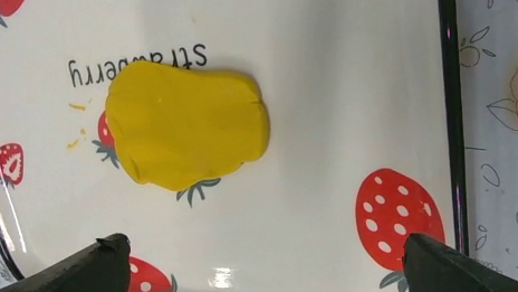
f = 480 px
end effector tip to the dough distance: 13.3 centimeters
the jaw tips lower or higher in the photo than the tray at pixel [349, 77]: lower
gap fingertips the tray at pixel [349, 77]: 9.9 centimeters
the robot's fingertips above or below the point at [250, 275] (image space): above
